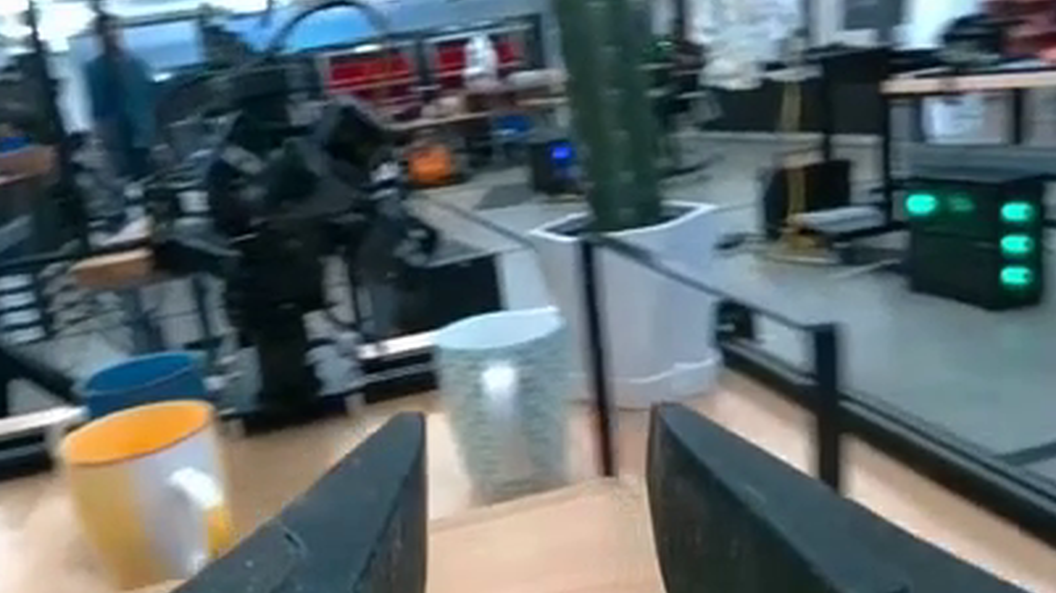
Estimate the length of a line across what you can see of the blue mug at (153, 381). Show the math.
Physical span ~ 9.1 cm
Opposite edges: (80, 392), (205, 374)
Span in the image = sqrt((205 - 80)**2 + (392 - 374)**2) = 126 px
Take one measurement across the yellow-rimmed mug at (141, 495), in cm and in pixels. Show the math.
Physical span ~ 8.3 cm
Opposite edges: (75, 509), (222, 478)
Span in the image = sqrt((222 - 75)**2 + (509 - 478)**2) = 150 px
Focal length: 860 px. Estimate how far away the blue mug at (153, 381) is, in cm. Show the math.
Depth = focal length * physical span / span in the image = 860 * 9.1 / 126 = 62.1 cm
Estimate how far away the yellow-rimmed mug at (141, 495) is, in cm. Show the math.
Depth = focal length * physical span / span in the image = 860 * 8.3 / 150 = 47.6 cm
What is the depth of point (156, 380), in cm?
65.5
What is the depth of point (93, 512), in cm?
47.6
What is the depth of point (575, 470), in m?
0.599
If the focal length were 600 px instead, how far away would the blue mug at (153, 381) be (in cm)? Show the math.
Depth = focal length * physical span / span in the image = 600 * 9.1 / 126 = 43.3 cm
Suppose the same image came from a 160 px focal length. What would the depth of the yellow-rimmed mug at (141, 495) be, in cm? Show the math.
Depth = focal length * physical span / span in the image = 160 * 8.3 / 150 = 8.9 cm
